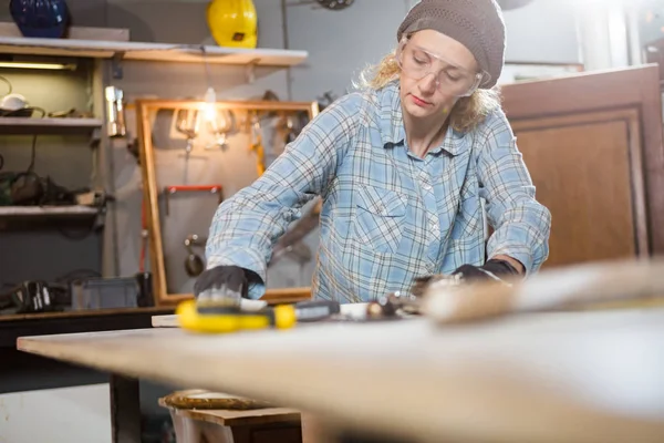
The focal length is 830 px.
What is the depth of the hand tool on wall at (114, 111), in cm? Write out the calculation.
Edges: (113, 85), (117, 137)
True size ≈ 27.1 cm
Size in the image = √((117 − 113)² + (137 − 85)²) = 52 px
Depth = focal length × true size ÷ size in the image = 830 × 27.1 ÷ 52 = 432.6 cm
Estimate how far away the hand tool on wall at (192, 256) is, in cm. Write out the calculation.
Edges: (195, 234), (192, 277)
True size ≈ 22.9 cm
Size in the image = √((195 − 192)² + (277 − 234)²) = 43 px
Depth = focal length × true size ÷ size in the image = 830 × 22.9 ÷ 43 = 442.0 cm
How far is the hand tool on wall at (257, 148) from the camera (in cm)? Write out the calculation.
Edges: (251, 114), (260, 175)
True size ≈ 34.7 cm
Size in the image = √((260 − 251)² + (175 − 114)²) = 62 px
Depth = focal length × true size ÷ size in the image = 830 × 34.7 ÷ 62 = 464.5 cm
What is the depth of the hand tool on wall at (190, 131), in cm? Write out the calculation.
Edges: (185, 109), (185, 184)
True size ≈ 40.7 cm
Size in the image = 184 − 109 = 75 px
Depth = focal length × true size ÷ size in the image = 830 × 40.7 ÷ 75 = 450.4 cm
